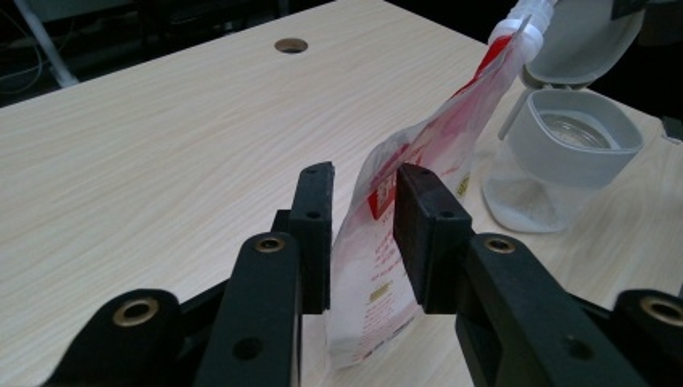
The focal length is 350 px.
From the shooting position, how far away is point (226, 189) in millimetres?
326

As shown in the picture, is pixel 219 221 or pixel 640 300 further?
pixel 219 221

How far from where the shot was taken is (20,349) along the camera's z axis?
0.743 ft

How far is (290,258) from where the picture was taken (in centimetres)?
7.0

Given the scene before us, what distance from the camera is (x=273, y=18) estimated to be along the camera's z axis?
1494 millimetres

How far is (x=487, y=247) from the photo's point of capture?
0.07m

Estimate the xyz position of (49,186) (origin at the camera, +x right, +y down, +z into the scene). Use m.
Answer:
(-0.265, -0.007, 0.315)

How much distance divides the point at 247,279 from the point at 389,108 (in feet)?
1.28

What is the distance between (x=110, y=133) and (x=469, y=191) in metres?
0.37

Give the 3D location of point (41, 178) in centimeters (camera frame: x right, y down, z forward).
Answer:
(-27.7, -1.4, 32.0)

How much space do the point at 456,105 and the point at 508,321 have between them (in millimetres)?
74

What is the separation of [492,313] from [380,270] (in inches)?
2.71

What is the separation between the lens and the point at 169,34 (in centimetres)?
104.6

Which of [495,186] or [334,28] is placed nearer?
[495,186]

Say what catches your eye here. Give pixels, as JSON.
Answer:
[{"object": "clear jar", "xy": [554, 162]}]

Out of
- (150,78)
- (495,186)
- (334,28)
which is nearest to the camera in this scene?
(495,186)

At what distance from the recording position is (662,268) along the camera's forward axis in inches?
11.82

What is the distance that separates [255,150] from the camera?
36.3 centimetres
